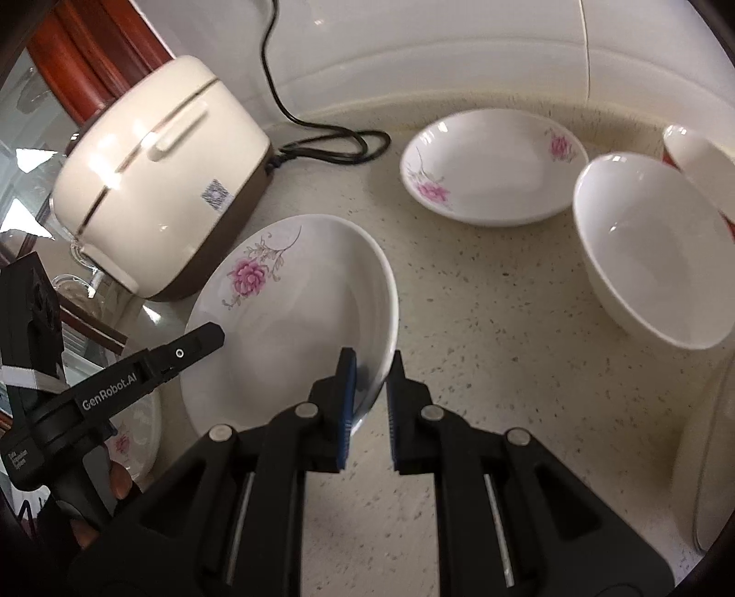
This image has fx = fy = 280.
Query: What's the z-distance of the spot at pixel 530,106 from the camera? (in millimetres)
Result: 177 millimetres
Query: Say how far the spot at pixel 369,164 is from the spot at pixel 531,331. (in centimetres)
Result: 24.1 centimetres
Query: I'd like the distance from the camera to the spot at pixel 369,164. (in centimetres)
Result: 29.1 centimetres
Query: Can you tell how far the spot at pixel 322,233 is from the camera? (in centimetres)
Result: 15.9 centimetres
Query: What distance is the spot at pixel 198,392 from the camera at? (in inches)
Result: 5.9 inches
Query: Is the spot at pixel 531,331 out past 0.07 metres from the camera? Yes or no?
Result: yes
